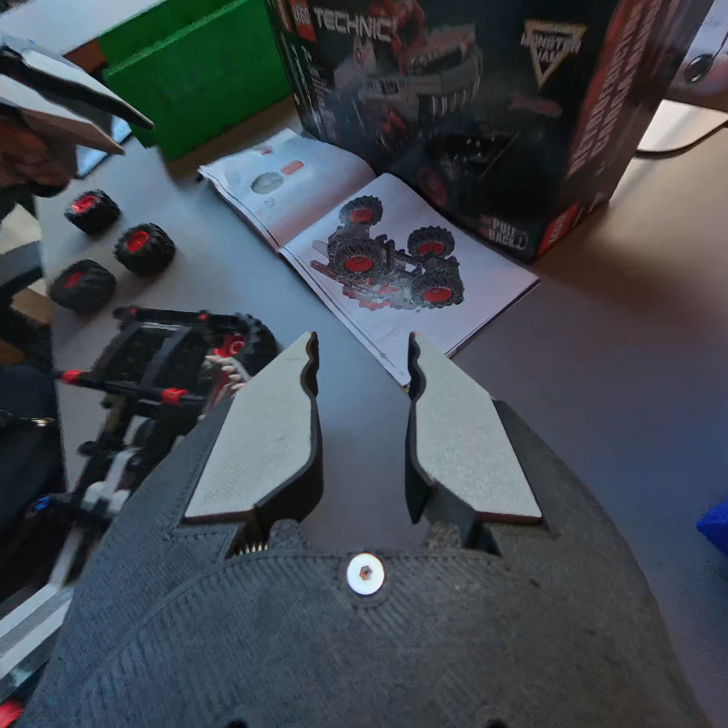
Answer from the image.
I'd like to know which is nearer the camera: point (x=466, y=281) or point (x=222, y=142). Point (x=466, y=281).
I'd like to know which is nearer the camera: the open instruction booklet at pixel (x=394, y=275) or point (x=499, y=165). Point (x=499, y=165).
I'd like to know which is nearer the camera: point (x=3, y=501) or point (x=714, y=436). Point (x=714, y=436).
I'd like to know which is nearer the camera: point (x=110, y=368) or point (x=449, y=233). Point (x=110, y=368).
